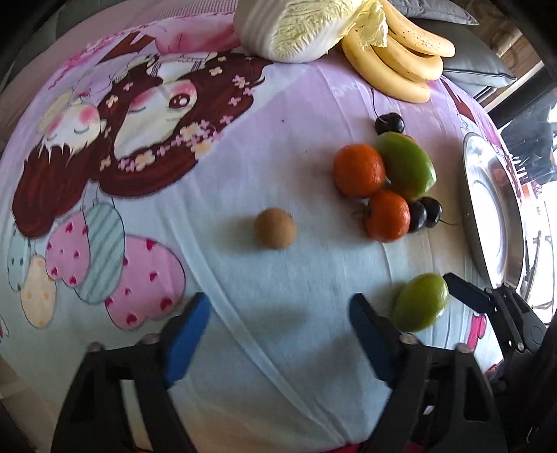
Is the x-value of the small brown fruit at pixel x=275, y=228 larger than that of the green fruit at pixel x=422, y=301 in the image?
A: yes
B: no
B
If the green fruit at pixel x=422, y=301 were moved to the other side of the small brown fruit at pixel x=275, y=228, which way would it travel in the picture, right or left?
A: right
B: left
B
